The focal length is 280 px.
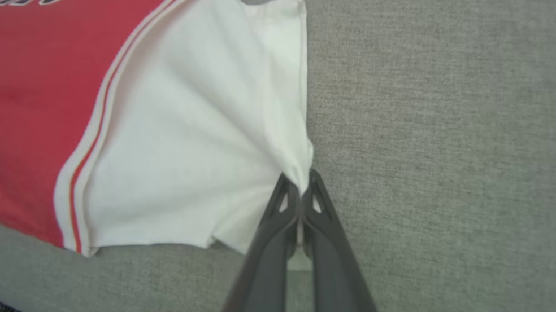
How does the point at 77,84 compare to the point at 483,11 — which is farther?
the point at 77,84

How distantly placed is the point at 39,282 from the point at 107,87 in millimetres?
107

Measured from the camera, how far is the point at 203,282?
0.413 feet

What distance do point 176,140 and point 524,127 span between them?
15.5 cm

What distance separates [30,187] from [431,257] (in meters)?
0.188

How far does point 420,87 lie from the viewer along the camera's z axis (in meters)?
0.123

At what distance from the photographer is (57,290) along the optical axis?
141 mm

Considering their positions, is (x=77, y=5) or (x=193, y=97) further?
(x=77, y=5)

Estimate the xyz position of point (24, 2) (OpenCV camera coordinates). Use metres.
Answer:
(-0.168, -0.102, 0.178)

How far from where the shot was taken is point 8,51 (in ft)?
0.542

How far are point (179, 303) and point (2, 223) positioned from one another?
0.367ft

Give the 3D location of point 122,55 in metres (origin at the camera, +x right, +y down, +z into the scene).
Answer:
(-0.081, -0.053, 0.146)

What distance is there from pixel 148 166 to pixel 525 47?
18.1 centimetres

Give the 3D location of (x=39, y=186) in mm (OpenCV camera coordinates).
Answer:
(-117, 15, 136)

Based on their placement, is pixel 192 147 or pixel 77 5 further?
pixel 77 5

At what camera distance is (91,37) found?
0.156 meters

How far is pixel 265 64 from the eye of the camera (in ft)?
0.420

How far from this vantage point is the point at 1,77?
6.25 inches

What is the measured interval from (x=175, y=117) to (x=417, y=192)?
0.114m

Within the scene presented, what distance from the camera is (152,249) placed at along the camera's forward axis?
0.438ft

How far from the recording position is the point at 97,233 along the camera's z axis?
13.8 cm
